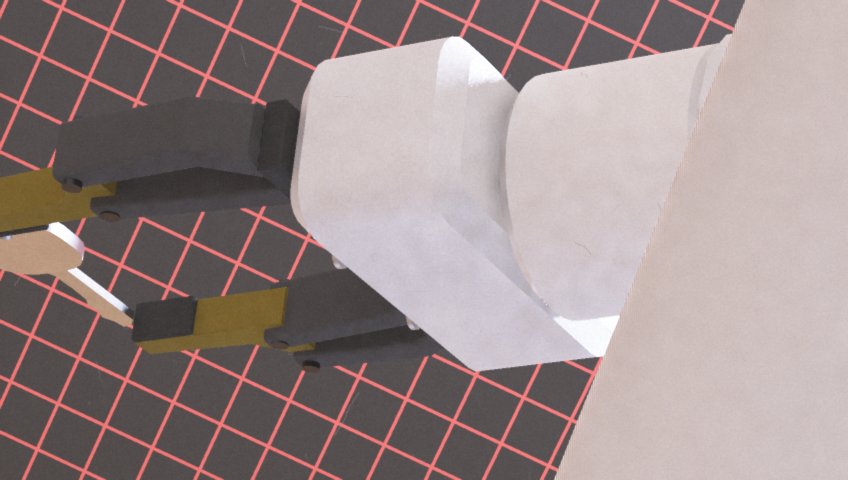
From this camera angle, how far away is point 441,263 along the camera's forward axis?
23.59 inches

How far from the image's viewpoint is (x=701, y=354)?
0.352 m

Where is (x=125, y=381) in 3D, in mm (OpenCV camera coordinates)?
(-319, 151, 2978)

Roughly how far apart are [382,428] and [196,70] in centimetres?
42.9

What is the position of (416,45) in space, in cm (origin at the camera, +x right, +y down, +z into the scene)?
(-0.2, -4.2, 59.6)

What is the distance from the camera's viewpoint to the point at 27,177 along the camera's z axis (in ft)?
2.095

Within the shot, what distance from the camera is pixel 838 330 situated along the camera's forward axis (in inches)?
13.57

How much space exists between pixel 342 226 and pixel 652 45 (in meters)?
2.317

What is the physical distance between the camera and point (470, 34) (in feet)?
9.492

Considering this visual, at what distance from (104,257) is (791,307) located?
263.8 centimetres

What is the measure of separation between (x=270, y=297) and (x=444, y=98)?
11.7 cm

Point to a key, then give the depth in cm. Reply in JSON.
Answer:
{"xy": [60, 262], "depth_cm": 66.8}

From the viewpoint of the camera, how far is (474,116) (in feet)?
1.927

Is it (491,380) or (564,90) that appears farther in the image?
(491,380)

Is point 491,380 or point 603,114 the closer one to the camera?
point 603,114

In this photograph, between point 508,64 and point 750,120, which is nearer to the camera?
point 750,120

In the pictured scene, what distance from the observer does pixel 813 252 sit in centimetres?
34.6

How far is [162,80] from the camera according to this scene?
114.95 inches
